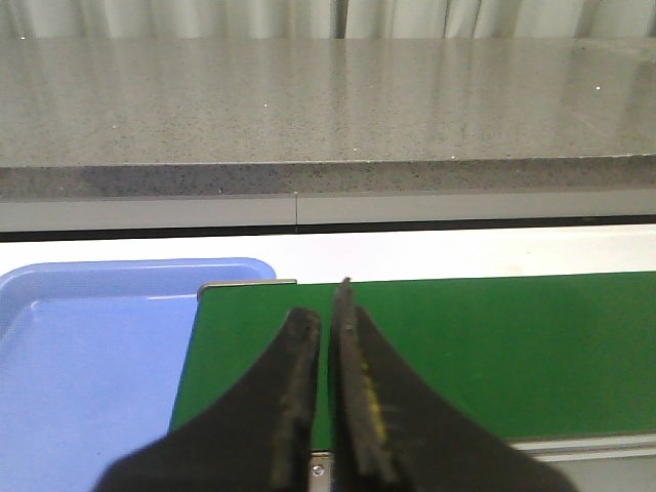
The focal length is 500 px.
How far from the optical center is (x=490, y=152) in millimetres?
578

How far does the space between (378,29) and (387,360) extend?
42.87 inches

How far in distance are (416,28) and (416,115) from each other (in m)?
0.481

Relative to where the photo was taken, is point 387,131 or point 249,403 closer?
point 249,403

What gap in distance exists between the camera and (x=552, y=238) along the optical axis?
23.55 inches

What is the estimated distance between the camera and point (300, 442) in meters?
0.072

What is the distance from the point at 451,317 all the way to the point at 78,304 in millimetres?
355

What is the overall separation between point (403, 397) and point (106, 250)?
0.569m

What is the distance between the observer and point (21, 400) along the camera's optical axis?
0.396m

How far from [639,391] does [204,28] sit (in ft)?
3.393

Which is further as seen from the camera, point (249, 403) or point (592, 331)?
point (592, 331)

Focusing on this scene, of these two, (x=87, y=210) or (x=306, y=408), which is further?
(x=87, y=210)

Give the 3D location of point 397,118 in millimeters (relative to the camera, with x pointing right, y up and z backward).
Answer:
(92, 142, -679)

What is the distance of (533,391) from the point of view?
32.1 cm

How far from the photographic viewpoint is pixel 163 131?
0.629 m

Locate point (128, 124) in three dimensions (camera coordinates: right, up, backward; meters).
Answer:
(-0.257, 0.127, -0.650)

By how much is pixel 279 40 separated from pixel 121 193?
642mm

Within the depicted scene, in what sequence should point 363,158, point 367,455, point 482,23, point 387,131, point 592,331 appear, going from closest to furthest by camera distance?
point 367,455 < point 592,331 < point 363,158 < point 387,131 < point 482,23

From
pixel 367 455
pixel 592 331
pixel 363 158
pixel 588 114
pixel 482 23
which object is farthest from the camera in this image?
pixel 482 23

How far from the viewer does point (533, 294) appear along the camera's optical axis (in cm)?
40.1

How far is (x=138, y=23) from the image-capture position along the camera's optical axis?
107.9 cm

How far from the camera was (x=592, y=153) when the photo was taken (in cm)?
57.3

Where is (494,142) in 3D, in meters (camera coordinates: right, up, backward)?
(0.197, 0.096, -0.601)
